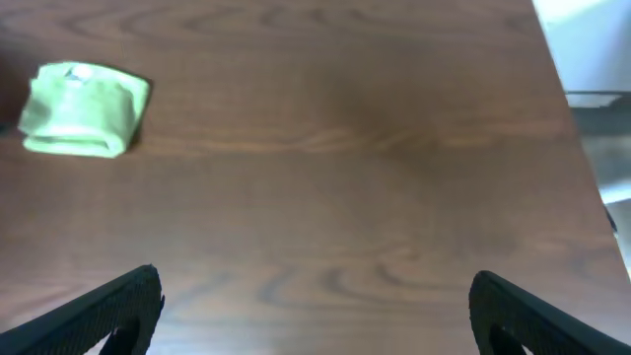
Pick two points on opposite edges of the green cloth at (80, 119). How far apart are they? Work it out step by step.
Actual size ≈ 13.8 cm
Edge pixels: (73, 153), (93, 65)
Size in the image = √((93 - 73)² + (153 - 65)²) = 90 px
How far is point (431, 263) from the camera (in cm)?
47.6
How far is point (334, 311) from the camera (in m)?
0.445
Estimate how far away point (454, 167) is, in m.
0.524
